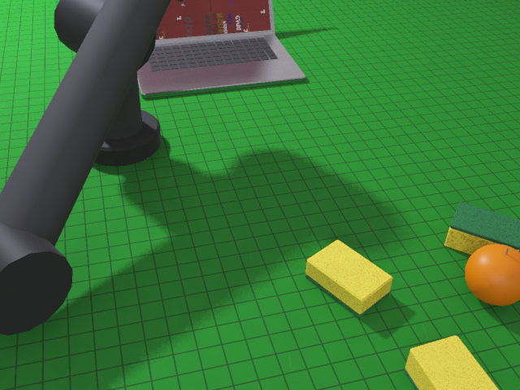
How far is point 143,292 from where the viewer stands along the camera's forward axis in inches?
28.54

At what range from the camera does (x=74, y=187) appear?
2.224 ft

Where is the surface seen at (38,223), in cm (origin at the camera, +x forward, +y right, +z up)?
(63.5, -23.9, -3.1)

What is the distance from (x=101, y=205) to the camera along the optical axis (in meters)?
0.855

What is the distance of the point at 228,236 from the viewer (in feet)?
2.655

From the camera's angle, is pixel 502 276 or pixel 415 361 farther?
pixel 502 276

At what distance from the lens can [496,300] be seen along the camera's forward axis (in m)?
0.694

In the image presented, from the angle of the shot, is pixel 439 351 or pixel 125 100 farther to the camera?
pixel 125 100

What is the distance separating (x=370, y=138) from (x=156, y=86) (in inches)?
16.38

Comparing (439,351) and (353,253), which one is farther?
(353,253)

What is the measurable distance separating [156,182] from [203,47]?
469mm

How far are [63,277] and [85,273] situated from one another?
113 millimetres

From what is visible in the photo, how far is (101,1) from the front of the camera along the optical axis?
0.811 m

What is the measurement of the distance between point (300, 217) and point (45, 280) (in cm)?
36.8

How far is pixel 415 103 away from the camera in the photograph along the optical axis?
1122 mm

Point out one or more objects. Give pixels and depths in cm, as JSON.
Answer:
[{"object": "laptop", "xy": [216, 49], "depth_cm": 125.5}]

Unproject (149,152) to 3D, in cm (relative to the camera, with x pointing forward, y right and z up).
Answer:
(94.5, -17.7, 6.8)

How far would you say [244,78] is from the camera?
1.157 meters
